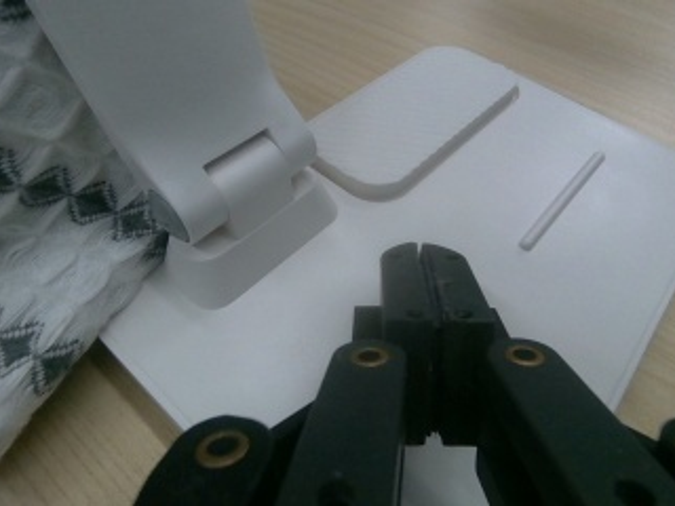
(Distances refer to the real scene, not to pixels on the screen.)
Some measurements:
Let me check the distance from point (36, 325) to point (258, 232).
5.2 centimetres
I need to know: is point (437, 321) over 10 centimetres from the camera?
no
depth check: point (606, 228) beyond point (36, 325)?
yes
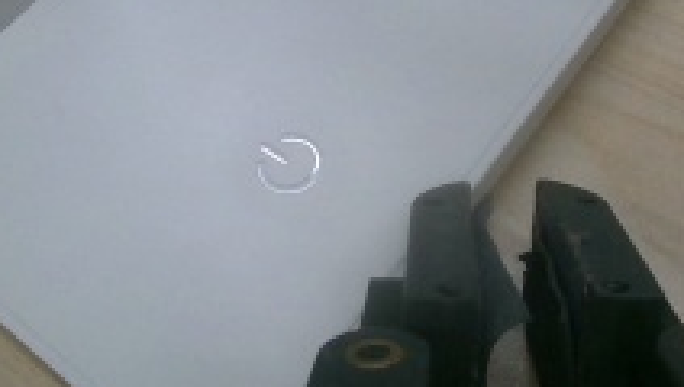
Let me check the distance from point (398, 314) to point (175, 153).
5.3 centimetres
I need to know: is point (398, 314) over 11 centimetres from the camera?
no
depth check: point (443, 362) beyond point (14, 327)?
no
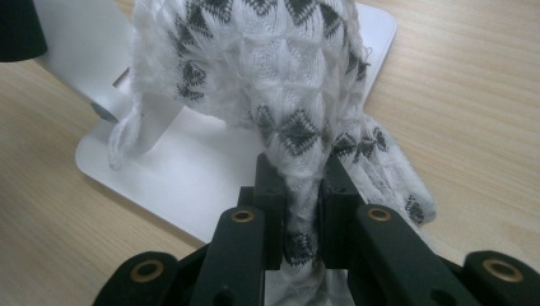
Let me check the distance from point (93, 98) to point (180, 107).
4.0 centimetres
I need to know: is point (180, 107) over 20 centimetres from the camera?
no
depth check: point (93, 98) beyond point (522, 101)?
no
